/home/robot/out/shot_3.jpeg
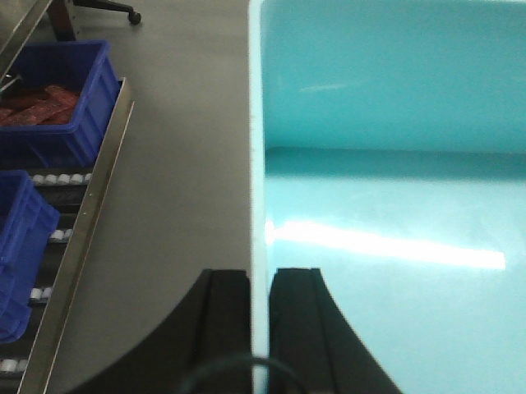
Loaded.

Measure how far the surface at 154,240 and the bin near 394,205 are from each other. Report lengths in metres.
0.852
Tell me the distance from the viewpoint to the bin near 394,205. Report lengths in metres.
0.230
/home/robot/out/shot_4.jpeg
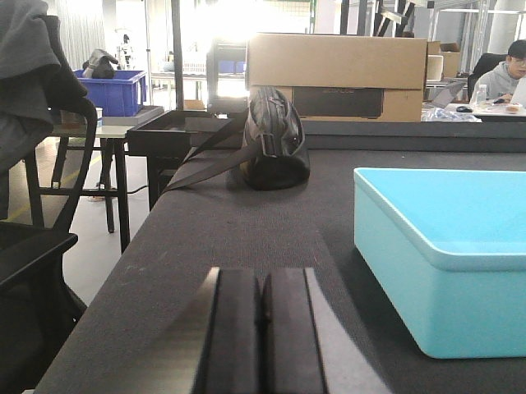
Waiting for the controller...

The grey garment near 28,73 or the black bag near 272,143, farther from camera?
grey garment
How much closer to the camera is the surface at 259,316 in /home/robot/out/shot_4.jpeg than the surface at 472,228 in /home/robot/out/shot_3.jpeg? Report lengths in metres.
0.133
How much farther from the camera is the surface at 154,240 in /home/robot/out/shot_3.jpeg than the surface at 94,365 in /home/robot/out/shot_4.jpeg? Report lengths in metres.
0.694
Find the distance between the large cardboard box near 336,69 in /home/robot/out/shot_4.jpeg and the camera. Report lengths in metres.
1.051
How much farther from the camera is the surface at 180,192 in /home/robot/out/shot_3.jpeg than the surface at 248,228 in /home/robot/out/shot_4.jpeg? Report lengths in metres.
0.476
